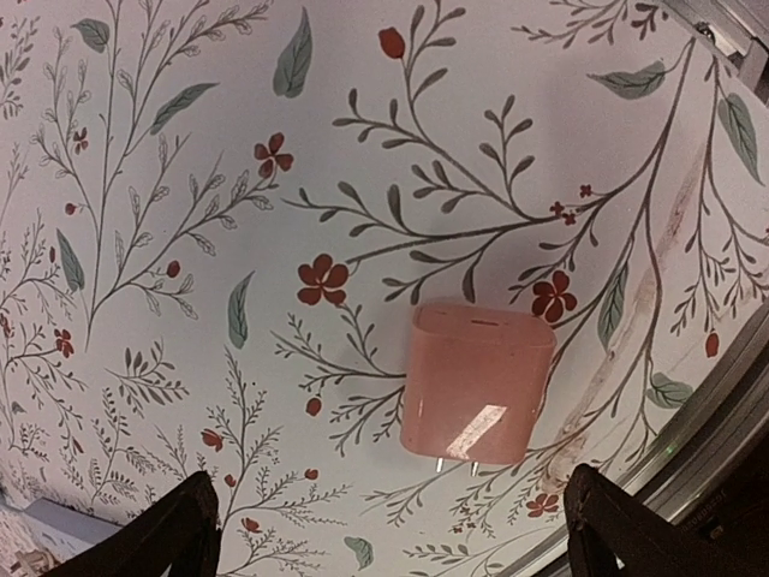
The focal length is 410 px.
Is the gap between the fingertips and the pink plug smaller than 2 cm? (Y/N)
N
